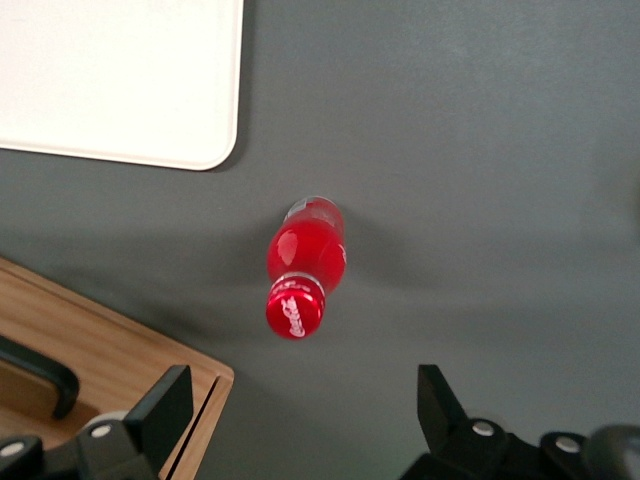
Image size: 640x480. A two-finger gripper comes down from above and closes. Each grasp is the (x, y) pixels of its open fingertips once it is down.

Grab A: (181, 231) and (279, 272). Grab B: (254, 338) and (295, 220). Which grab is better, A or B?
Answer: B

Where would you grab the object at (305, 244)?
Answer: [[233, 265], [365, 291]]

